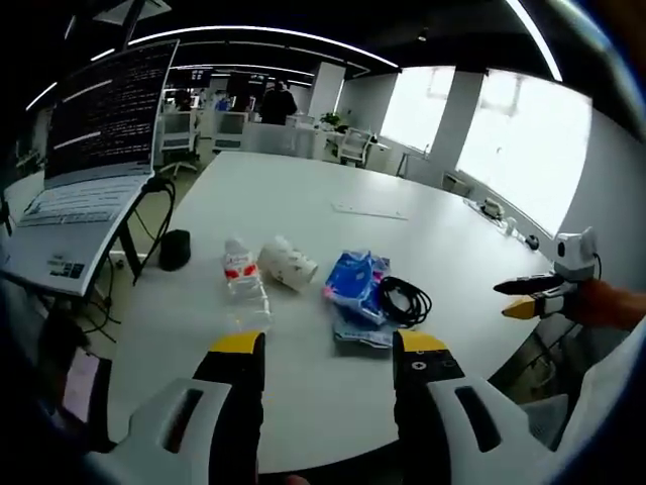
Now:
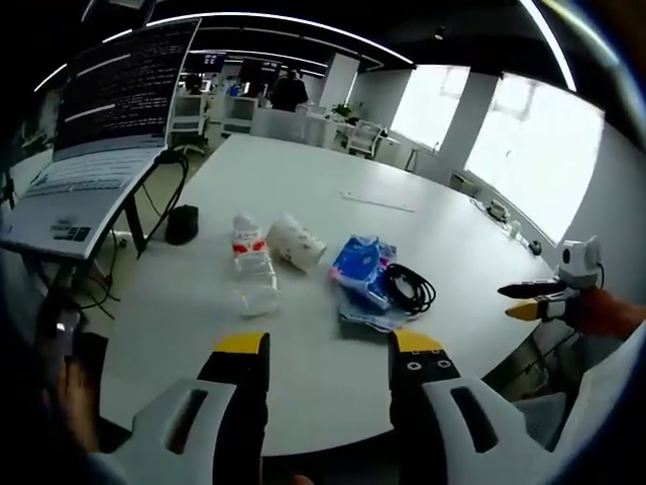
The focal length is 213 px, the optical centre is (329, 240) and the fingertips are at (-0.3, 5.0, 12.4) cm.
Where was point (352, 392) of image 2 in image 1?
[351, 407]
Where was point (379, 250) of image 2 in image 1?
[371, 264]
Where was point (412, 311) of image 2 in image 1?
[408, 324]
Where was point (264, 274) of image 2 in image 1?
[256, 299]
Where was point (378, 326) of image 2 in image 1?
[373, 342]
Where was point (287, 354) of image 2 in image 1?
[283, 371]
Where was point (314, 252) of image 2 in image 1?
[305, 272]
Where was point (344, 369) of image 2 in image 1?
[342, 386]
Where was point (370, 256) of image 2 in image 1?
[363, 271]
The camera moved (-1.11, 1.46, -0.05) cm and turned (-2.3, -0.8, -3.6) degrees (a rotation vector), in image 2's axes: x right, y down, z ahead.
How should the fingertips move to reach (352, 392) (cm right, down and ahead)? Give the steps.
Same point in image 1: (351, 407)
Lens distortion: too large to triangulate
Depth ≈ 20.5 cm
Right of the camera ≈ 2.8 cm
Down from the camera ≈ 18.0 cm
Offset = (right, down, depth) - fingertips = (2.8, 18.0, 20.5) - (-0.3, 5.0, 12.4) = (3.1, 13.0, 8.1) cm
Between the fingers? no
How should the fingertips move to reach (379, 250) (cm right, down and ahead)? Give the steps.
Same point in image 1: (371, 264)
Lens distortion: small
Corrected for the turn = (371, 264) rotated by (2.3, 0.8, 3.6) degrees = (373, 258)
Disparity in y = 258 - 250 = 8 px, too small to triangulate
Depth ≈ 36.8 cm
Right of the camera = (x - centre x) · depth / focal length = (379 - 329) · 36.8 / 213 = 8.6 cm
Down from the camera = (y - centre y) · depth / focal length = (250 - 240) · 36.8 / 213 = 1.7 cm
Offset = (right, down, depth) - fingertips = (8.6, 1.7, 36.8) - (-0.3, 5.0, 12.4) = (8.9, -3.3, 24.4) cm
Between the fingers? no
